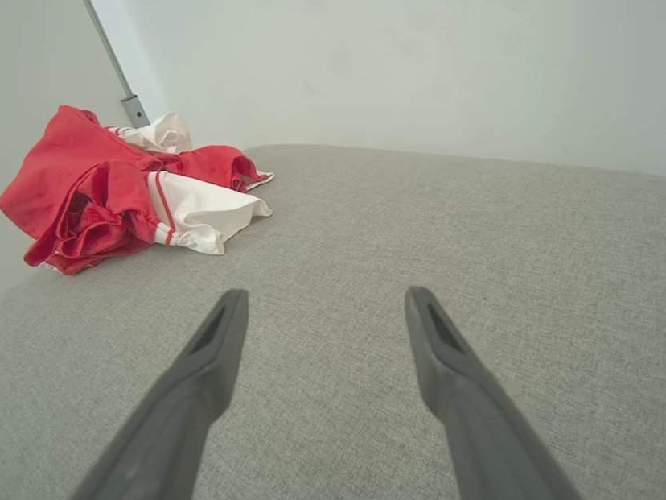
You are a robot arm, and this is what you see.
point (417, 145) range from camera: 70 cm.
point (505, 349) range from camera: 19 cm.
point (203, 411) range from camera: 8 cm.
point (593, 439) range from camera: 15 cm.
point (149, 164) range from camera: 41 cm.
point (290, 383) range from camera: 21 cm.
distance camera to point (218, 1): 81 cm.
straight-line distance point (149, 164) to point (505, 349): 37 cm.
